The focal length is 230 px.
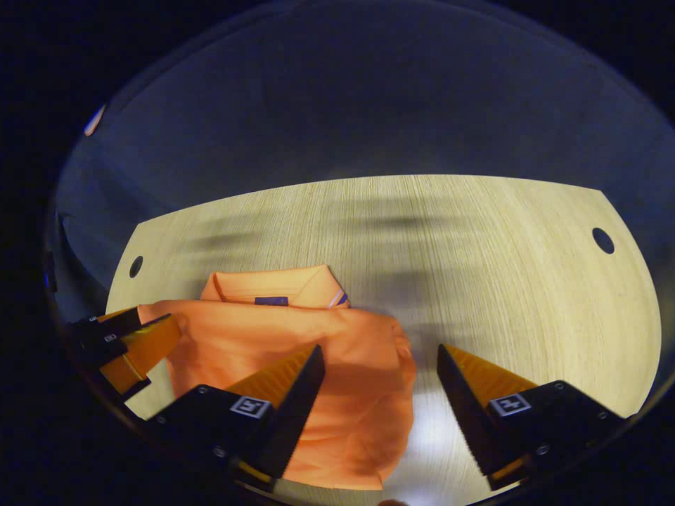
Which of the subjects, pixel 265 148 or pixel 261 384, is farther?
pixel 265 148

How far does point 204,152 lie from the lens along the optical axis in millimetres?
266

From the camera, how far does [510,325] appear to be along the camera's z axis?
0.523 feet

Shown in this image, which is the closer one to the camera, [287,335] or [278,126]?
[287,335]

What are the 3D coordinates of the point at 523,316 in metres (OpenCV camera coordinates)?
(0.183, 0.073, 0.159)

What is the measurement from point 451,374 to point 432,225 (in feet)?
0.645

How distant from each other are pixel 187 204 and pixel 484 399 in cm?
54.5

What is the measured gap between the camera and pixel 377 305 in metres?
0.208

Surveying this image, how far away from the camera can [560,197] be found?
0.750 ft

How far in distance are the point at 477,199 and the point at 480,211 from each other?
0.025 m

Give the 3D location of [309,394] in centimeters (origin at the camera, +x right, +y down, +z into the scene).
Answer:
(-2.1, 9.4, 10.8)

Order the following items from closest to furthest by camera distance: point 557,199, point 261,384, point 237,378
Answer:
point 261,384 → point 237,378 → point 557,199

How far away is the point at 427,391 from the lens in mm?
147

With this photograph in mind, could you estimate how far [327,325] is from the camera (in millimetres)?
193

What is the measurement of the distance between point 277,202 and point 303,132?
12.9 cm

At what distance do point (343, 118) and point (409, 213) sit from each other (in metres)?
0.159

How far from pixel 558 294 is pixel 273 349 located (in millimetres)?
315

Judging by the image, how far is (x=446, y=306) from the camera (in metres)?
0.190

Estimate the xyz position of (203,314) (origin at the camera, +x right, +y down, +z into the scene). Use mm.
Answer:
(-161, 78, 222)

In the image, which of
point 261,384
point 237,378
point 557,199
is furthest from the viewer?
point 557,199

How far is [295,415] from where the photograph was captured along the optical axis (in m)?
0.081

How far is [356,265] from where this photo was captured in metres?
0.239

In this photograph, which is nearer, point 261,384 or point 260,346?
point 261,384
